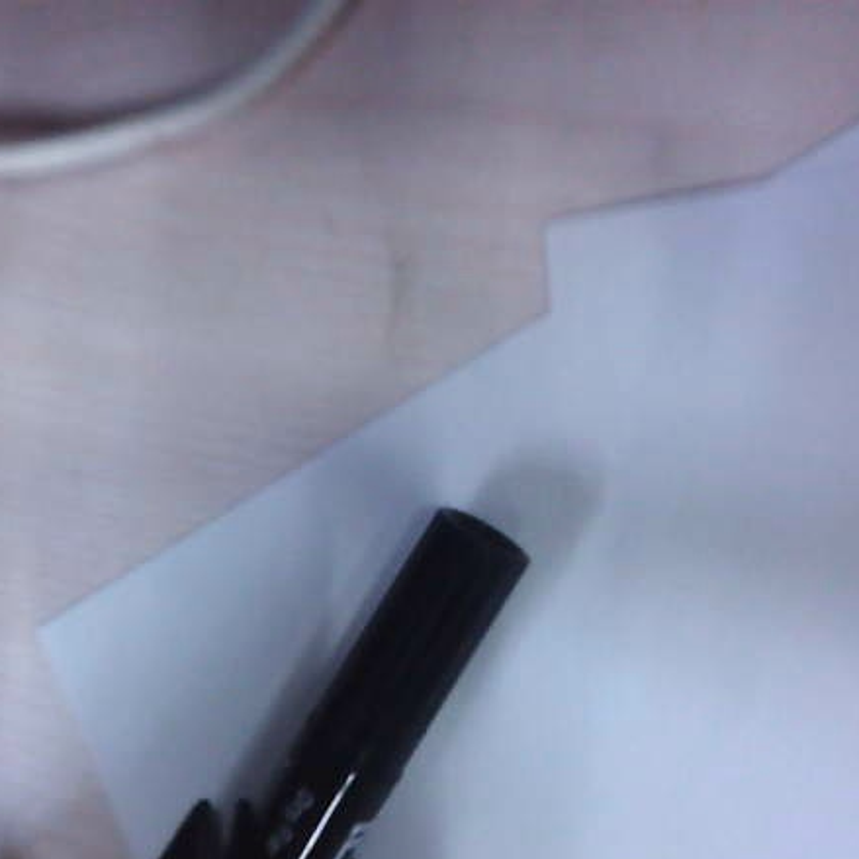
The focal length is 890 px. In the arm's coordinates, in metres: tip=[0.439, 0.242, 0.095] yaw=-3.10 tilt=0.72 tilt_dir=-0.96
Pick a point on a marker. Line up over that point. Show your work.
Marker: pixel (404, 678)
Going straight down, the gripper lands at: (362, 735)
Offset right in the picture ≈ 0.005 m
Offset up in the picture ≈ 0.009 m
Picture right, in the arm's axes = (cos(yaw), sin(yaw)) = (cos(-3.10), sin(-3.10)) = (-0.999, -0.042)
Picture up, in the arm's axes = (-sin(yaw), cos(yaw)) = (0.042, -0.999)
Move = offset right × picture right + offset up × picture up = 0.005 × (-0.999, -0.042) + 0.009 × (0.042, -0.999) = (-0.005, -0.009) m
Goal = tip + move = (0.439, 0.242) + (-0.005, -0.009) = (0.434, 0.233) m
Length of the move = √((-0.005)² + (-0.009)²) = 0.010 m
Lined up to begin with (within 0.02 m)? 0.010 < 0.02, so yes
